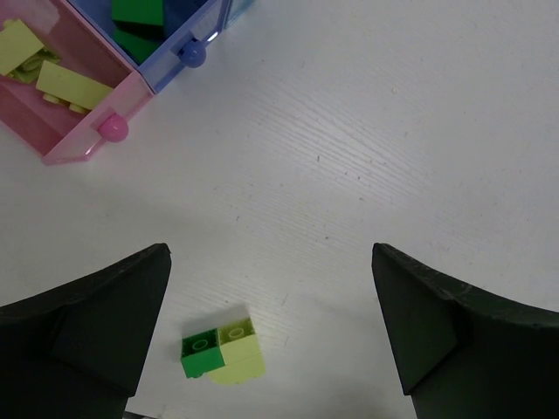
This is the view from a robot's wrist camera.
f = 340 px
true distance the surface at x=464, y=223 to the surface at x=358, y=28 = 0.22 meters
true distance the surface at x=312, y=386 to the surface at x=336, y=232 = 0.16 meters
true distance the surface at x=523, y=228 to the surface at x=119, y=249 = 0.41 meters
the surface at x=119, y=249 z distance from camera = 0.28 meters
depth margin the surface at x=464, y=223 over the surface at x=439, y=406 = 0.27 meters
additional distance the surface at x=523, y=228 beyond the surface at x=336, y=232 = 0.05 meters
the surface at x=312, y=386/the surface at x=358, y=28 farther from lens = the surface at x=312, y=386
